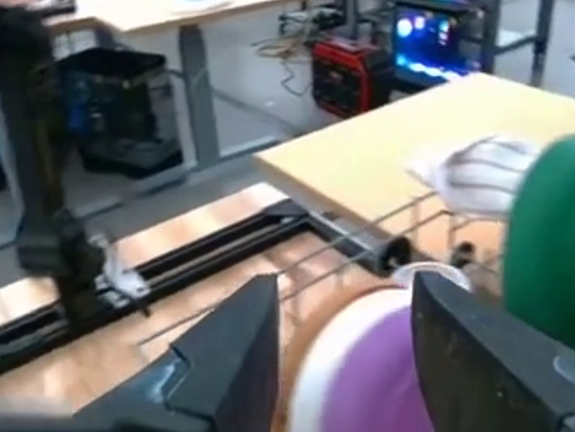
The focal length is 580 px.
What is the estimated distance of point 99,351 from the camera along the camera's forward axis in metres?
0.754

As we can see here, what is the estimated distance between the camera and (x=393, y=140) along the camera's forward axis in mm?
1191

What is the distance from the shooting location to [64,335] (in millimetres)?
769

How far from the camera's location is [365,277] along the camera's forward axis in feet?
2.740

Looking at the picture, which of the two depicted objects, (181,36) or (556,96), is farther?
(181,36)

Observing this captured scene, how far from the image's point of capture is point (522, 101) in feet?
4.300

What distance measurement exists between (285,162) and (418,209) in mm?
316

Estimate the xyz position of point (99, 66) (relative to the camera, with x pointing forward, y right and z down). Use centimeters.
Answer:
(283.5, -91.7, -73.4)

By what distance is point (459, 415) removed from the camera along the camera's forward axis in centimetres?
8.5

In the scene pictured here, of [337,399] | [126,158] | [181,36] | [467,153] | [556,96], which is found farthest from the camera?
[126,158]

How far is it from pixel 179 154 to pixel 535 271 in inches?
96.07

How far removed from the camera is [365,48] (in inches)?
112.70

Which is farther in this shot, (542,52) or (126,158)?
(542,52)

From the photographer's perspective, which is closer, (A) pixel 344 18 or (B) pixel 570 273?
(B) pixel 570 273

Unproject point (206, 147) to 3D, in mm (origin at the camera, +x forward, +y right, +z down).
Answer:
(2672, -373, -315)

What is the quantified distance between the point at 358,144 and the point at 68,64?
2.198 m

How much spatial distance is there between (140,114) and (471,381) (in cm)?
275.5

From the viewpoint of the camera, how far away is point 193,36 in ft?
7.833

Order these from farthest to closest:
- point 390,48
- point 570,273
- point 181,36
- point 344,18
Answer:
1. point 344,18
2. point 390,48
3. point 181,36
4. point 570,273

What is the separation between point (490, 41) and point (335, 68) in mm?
847

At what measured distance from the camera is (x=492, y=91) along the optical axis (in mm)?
1379

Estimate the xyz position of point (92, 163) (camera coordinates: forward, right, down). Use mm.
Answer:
(2912, -973, -263)

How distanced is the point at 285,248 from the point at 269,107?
245.7cm
